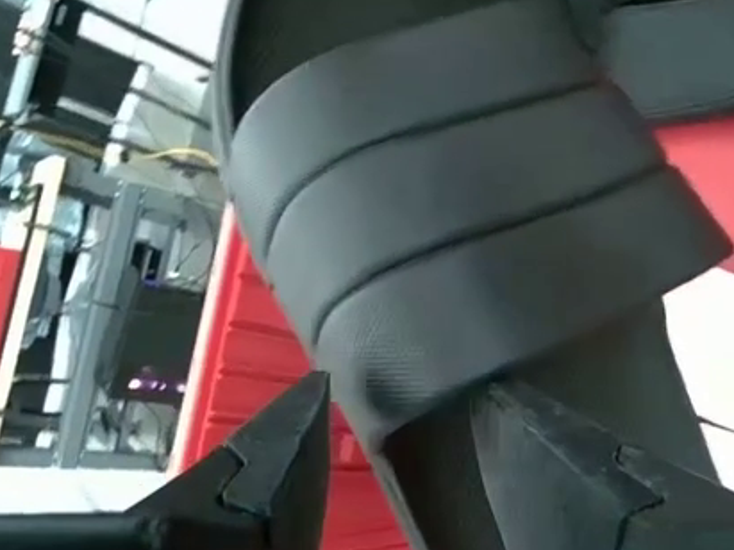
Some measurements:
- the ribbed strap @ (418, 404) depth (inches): 4.2
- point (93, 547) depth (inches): 1.3
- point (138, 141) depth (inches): 116.3
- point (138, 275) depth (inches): 91.1
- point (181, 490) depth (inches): 2.4
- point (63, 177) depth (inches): 89.4
